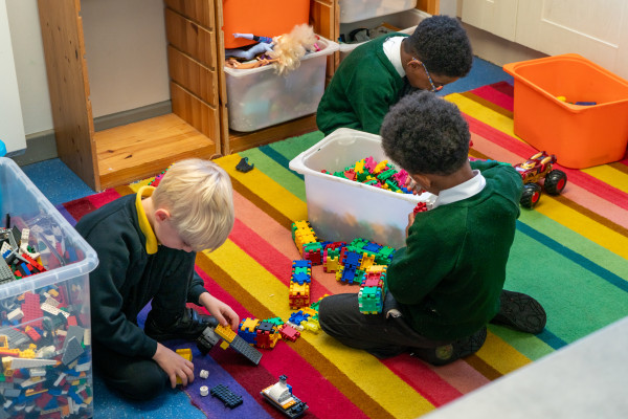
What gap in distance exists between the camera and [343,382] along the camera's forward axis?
5.68ft

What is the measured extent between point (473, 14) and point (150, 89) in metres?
1.50

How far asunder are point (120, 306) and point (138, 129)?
1.31 metres

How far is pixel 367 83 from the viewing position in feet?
7.22

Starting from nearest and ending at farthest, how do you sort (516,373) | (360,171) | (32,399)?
(516,373)
(32,399)
(360,171)

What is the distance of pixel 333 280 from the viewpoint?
208cm

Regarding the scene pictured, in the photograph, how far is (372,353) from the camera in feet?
5.98

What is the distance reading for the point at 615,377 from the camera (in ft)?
1.08

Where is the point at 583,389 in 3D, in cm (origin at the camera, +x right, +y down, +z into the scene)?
(12, 8, 33)

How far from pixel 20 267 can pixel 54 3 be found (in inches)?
41.5

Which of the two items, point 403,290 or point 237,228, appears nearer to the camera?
point 403,290

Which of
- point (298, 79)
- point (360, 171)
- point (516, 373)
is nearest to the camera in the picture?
point (516, 373)

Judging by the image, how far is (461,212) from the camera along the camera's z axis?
1495mm

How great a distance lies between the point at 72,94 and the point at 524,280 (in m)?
1.49

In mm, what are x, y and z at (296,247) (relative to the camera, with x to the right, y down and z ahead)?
(-52, 114, 2205)

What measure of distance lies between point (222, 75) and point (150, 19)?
1.26 ft

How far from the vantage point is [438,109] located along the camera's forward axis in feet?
4.81

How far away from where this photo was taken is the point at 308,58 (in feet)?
8.56

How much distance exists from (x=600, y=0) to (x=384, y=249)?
1.43 meters

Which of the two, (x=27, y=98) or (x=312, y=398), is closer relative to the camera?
(x=312, y=398)

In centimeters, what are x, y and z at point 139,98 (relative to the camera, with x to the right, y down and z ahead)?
(-65, -41, 276)

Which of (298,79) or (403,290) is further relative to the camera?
(298,79)

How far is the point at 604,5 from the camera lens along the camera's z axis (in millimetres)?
2738
